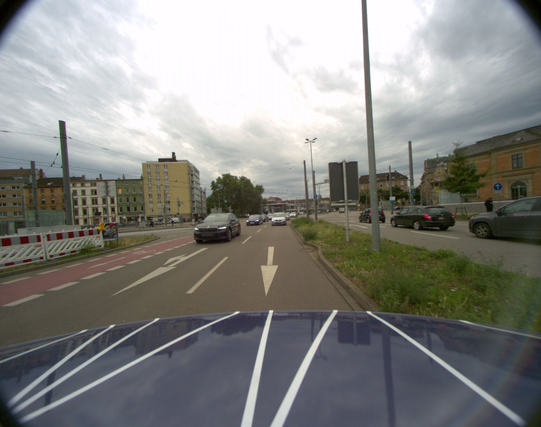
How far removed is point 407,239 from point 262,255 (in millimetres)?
7291

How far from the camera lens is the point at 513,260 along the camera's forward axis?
5249 millimetres

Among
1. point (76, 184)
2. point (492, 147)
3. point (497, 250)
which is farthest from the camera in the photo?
point (76, 184)

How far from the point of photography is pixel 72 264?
6.98m

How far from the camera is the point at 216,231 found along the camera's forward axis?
31.3ft

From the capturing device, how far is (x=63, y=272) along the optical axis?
6.11 metres

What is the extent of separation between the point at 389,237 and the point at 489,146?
1900 inches

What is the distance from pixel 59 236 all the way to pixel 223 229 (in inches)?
269

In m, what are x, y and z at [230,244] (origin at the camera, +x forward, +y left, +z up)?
(10.34, 2.24, -1.55)

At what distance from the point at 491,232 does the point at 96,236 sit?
16.4 meters

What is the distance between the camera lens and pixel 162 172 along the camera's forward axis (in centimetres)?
7164

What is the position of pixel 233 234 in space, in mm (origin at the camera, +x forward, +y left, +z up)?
(11252, 2257, -1136)

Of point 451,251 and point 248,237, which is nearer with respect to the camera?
point 451,251

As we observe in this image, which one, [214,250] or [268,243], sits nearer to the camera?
[214,250]

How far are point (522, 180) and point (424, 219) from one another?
4145 centimetres

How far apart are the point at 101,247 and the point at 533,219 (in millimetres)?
16597

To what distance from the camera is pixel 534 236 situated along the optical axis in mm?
6048

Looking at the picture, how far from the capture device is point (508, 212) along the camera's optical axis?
22.6ft

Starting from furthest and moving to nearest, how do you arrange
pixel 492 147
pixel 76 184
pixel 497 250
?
pixel 76 184 → pixel 492 147 → pixel 497 250

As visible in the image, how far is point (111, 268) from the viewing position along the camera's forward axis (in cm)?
635

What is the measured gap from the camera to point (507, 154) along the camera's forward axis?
34.1 meters

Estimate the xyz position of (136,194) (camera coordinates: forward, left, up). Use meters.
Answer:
(69.27, 49.38, 7.60)
